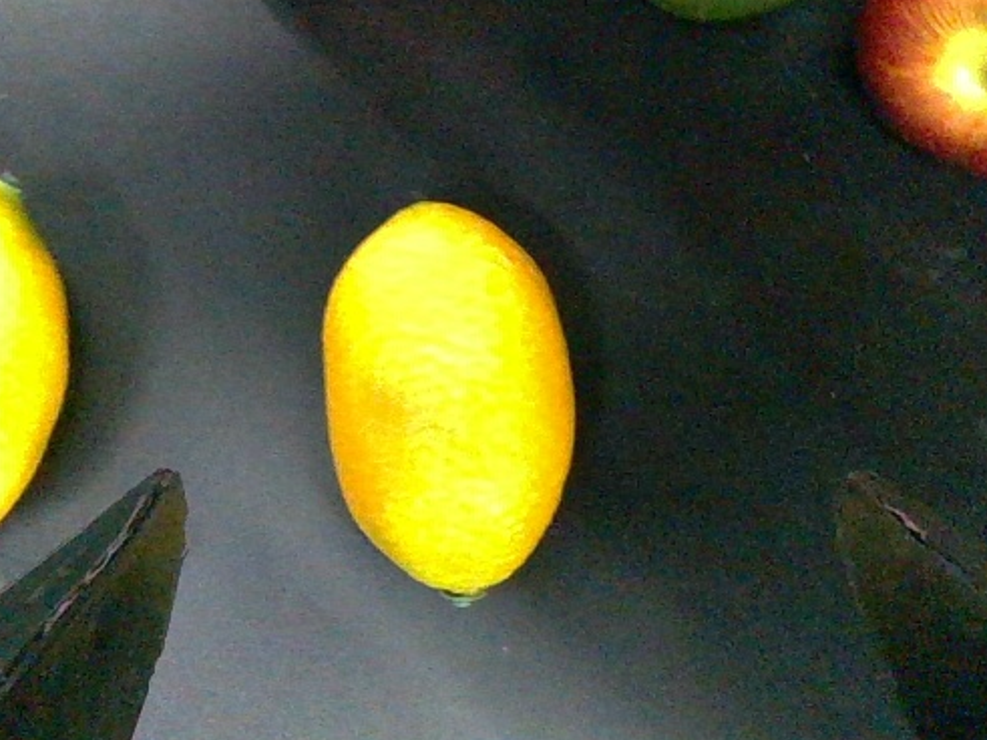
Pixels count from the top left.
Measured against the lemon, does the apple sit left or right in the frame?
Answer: right
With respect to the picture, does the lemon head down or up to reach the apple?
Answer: up
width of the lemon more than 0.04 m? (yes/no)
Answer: Yes.
